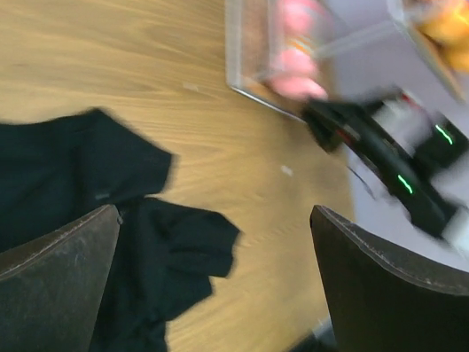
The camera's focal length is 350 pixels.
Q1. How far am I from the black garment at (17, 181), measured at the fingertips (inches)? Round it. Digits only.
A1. 8

